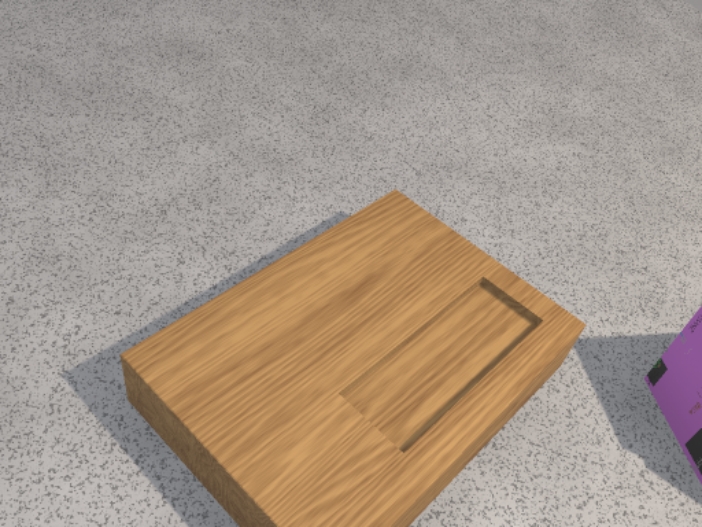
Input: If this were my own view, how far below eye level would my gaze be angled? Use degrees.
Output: 46°
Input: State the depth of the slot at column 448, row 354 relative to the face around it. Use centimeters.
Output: 0.7 cm
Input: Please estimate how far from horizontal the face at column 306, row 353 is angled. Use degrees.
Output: 0°
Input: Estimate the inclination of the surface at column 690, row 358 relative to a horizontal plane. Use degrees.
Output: 90°
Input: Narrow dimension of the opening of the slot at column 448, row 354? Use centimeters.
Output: 4.2 cm
